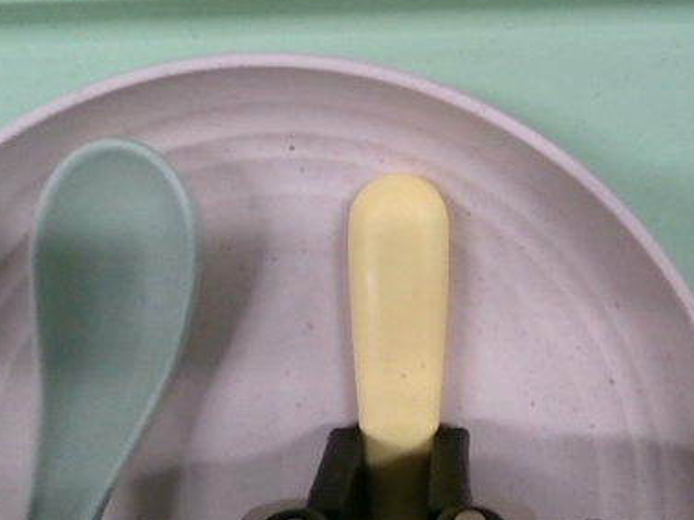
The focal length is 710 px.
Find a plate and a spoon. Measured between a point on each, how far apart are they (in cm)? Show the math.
Plate: at (590, 385), depth ≈ 16.4 cm
Spoon: at (114, 242), depth ≈ 14.7 cm
Offset in the image plane ≈ 10.8 cm
Depth offset = 16.4 - 14.7 = 1.7 cm
Straight-line distance = sqrt(offset in the image plane^2 + depth offset^2) = sqrt(10.8^2 + 1.7^2) = 10.9 cm
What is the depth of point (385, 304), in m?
0.151
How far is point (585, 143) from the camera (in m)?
0.169
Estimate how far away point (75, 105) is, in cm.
14.1
